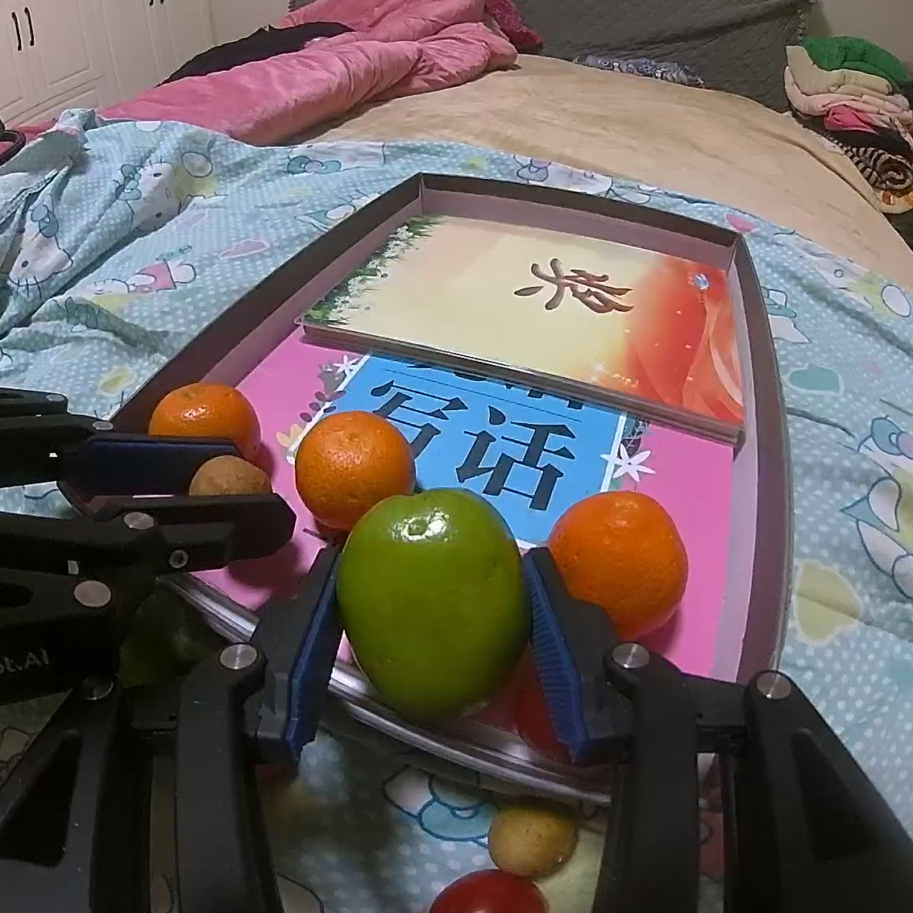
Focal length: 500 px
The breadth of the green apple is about 39 mm.
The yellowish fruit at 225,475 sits 133 mm from the camera.
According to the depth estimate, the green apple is 92 mm from the camera.
